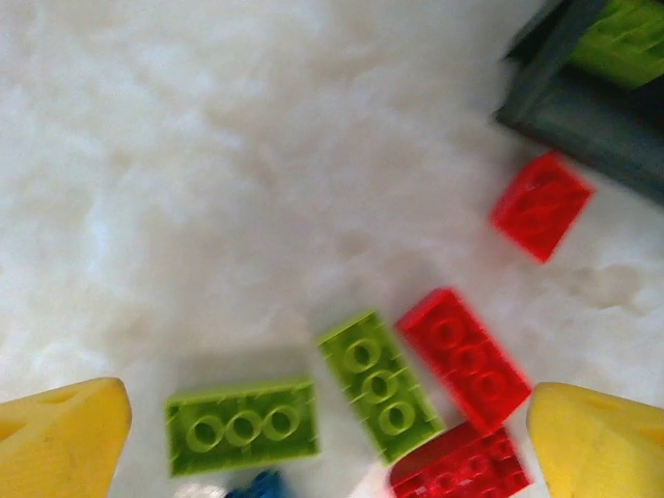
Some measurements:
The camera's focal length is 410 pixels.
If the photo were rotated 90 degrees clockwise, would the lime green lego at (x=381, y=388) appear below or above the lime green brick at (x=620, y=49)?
above
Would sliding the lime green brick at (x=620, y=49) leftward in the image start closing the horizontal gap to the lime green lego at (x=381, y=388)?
yes
